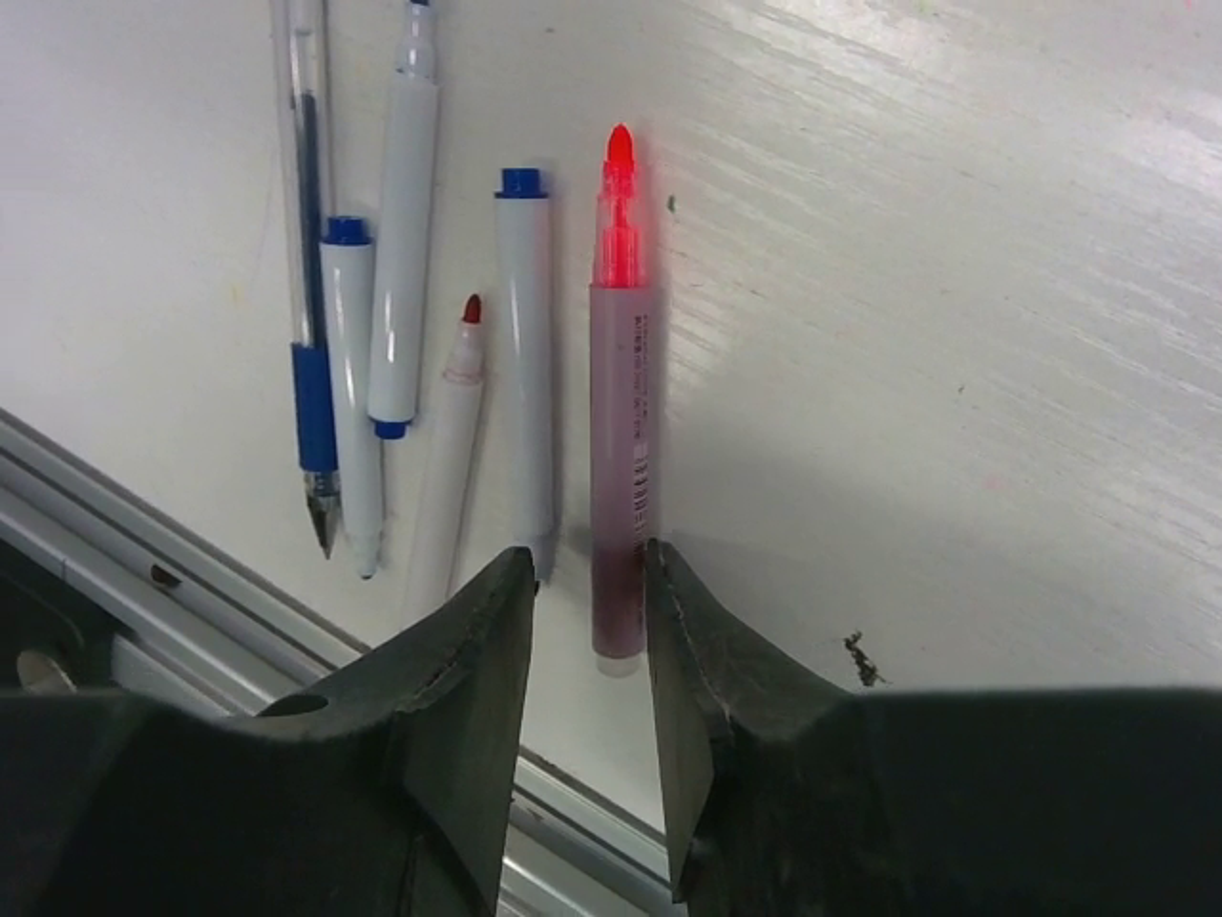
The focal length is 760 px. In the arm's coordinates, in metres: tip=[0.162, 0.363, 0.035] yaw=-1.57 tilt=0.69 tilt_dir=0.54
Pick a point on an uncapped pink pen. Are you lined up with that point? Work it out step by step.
Uncapped pink pen: at (625, 421)
Spot straight below the gripper: (591, 558)
Gap right in the image ≈ 0.008 m
Gap up in the image ≈ 0.029 m
Image right, in the arm's axes = (cos(yaw), sin(yaw)) = (cos(-1.57), sin(-1.57)) = (0.001, -1.000)
Image up, in the arm's axes = (-sin(yaw), cos(yaw)) = (1.000, 0.001)
Move = gap right × image right + gap up × image up = 0.008 × (0.001, -1.000) + 0.029 × (1.000, 0.001) = (0.029, -0.008) m
Target = tip + move = (0.162, 0.363) + (0.029, -0.008) = (0.191, 0.355) m
Distance to move = √(0.029² + (-0.008)²) = 0.030 m
Lined up (within 0.02 m)? 0.030 ≥ 0.02, so no
